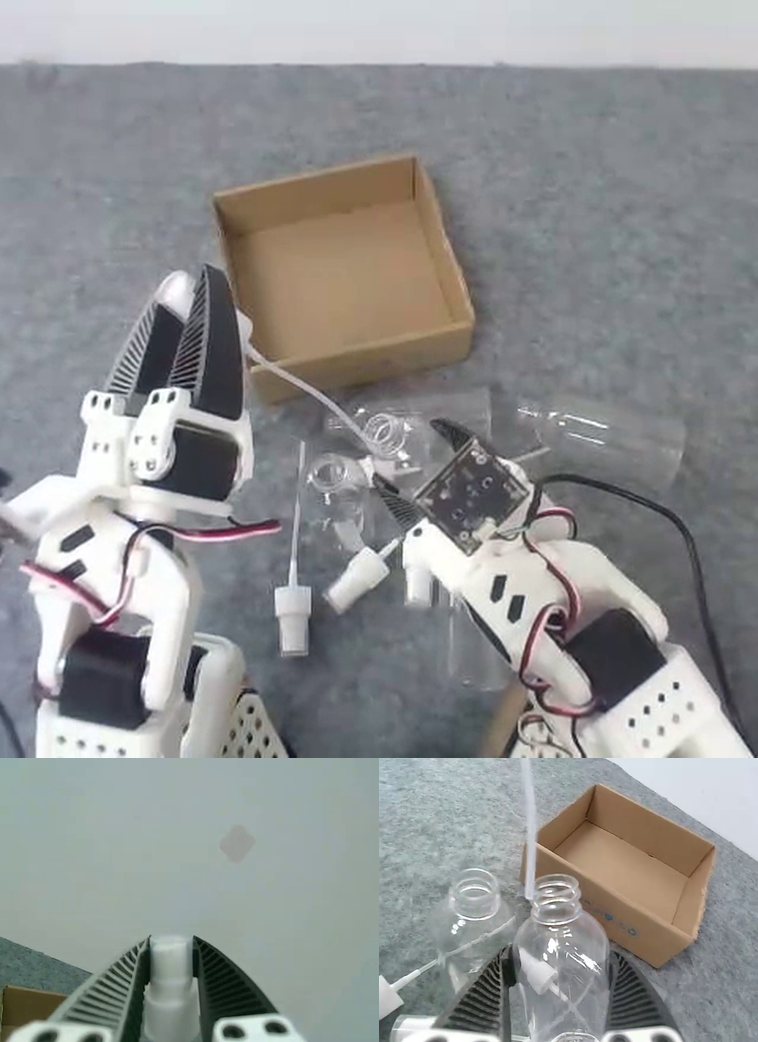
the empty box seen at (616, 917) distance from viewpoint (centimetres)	21.6
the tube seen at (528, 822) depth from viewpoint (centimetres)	31.2
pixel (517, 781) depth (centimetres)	35.6
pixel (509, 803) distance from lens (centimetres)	32.5
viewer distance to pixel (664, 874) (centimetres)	31.5
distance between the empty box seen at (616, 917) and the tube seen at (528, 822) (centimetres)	16.7
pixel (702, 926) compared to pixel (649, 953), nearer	pixel (649, 953)
